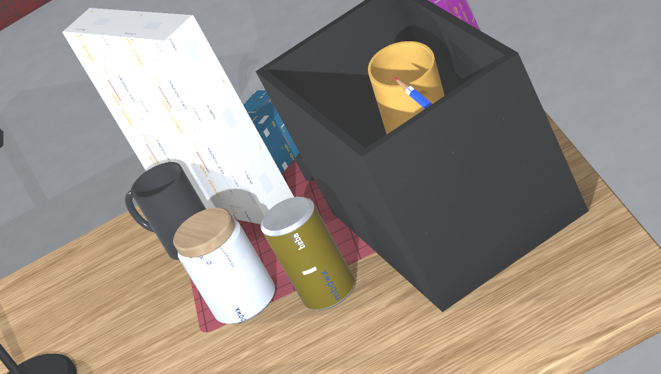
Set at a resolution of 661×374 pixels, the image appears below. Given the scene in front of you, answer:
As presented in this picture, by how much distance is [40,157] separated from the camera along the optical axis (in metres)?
4.70

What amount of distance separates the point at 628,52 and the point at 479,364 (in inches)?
84.98

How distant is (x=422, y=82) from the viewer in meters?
1.97

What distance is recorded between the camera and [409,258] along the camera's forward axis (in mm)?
1910

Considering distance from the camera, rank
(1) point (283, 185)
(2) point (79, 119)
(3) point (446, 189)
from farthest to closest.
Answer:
(2) point (79, 119) → (1) point (283, 185) → (3) point (446, 189)

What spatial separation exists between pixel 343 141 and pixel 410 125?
0.08 m

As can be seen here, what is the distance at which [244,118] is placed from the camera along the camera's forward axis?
7.108ft

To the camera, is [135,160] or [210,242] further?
[135,160]

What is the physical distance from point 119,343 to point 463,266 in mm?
477

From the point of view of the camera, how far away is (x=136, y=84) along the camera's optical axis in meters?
2.19

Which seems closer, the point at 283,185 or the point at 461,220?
the point at 461,220

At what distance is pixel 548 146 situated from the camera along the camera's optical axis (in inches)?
75.01

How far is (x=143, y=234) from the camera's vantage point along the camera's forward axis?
7.670 ft

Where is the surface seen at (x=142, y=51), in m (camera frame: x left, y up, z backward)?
(0.226, 0.162, -2.122)

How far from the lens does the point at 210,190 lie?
7.395 ft

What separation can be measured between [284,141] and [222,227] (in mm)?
311

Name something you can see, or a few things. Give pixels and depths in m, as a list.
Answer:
- can (308,253): 1.977 m
- box (178,106): 2.156 m

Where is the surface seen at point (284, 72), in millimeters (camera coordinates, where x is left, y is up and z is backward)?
(53, 135, -2074)
